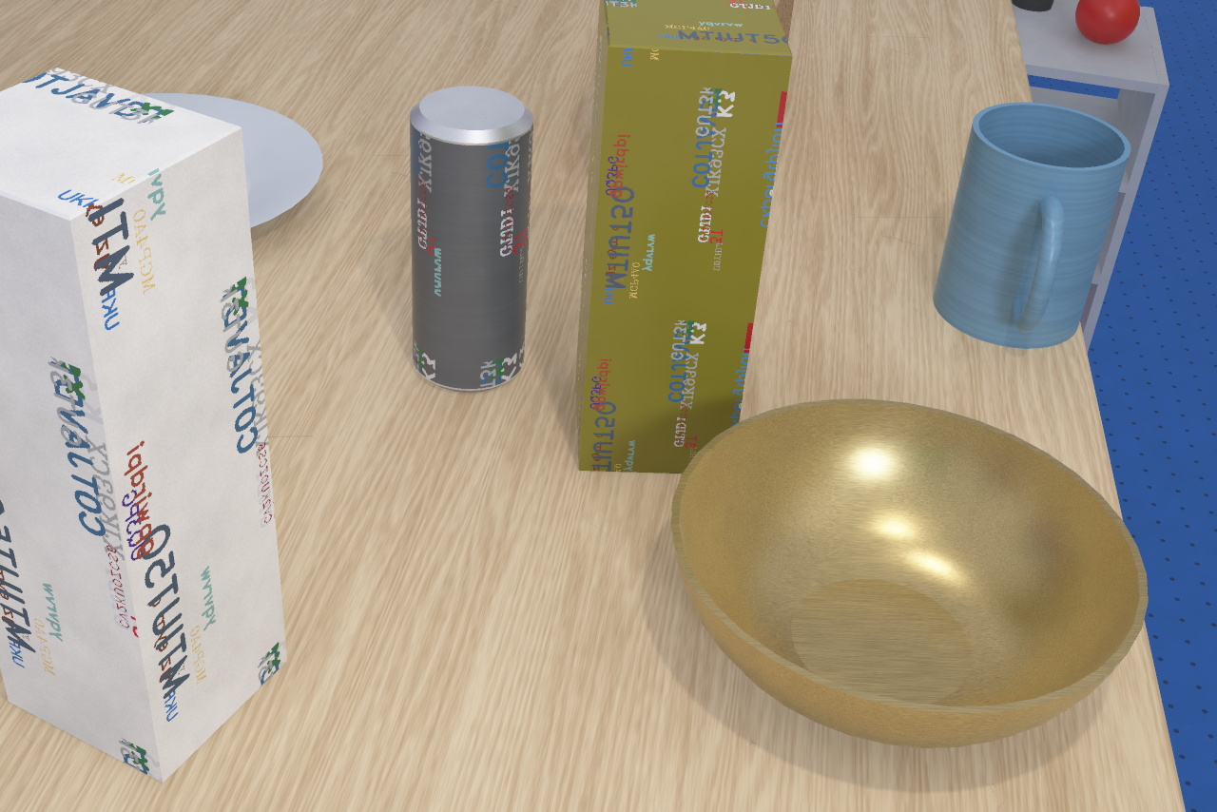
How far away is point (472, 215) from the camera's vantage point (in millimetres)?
633

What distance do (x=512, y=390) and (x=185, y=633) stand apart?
250mm

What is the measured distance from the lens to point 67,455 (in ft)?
1.39

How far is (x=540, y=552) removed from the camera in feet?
1.98

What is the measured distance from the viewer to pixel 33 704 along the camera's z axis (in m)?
0.51

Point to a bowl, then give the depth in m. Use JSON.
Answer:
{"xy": [905, 570], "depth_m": 0.602}

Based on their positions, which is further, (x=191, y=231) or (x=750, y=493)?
(x=750, y=493)

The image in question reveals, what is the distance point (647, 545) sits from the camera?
0.61 metres

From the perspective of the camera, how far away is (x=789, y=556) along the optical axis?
0.60m

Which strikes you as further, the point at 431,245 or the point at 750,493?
the point at 431,245

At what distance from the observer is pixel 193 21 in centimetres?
103.4

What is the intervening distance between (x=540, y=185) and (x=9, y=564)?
1.509ft

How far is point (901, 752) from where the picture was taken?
0.53 meters

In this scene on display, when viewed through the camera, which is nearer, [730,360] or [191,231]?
[191,231]

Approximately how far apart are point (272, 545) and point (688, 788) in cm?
16.7

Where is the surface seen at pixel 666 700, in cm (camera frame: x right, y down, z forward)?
(2.2, 10.8, 54.3)

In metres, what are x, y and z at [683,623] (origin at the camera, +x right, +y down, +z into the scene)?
(0.029, 0.085, 0.576)

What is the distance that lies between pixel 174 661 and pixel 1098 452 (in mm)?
429
